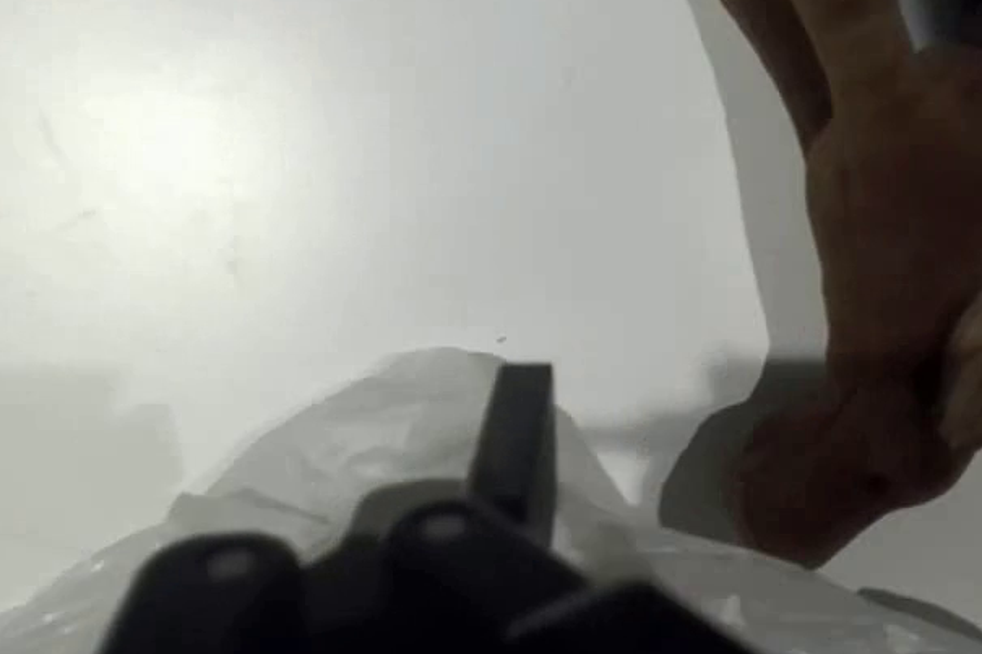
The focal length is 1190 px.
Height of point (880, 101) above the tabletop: 4.8 cm
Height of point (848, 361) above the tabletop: 3.4 cm
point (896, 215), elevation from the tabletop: 4.5 cm
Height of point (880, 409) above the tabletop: 4.3 cm
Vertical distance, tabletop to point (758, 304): 0.0 cm
